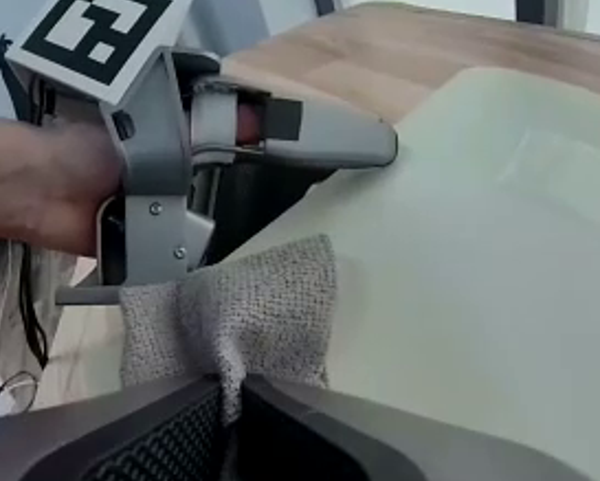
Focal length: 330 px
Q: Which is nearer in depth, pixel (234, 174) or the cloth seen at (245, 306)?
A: cloth seen at (245, 306)
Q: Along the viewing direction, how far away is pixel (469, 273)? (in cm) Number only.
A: 12.5
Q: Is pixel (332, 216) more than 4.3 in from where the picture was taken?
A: Yes
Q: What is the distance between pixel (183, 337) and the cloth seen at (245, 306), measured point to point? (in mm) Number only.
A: 23
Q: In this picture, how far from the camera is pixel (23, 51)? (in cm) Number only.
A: 9.6
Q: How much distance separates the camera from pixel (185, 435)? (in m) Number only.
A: 0.081
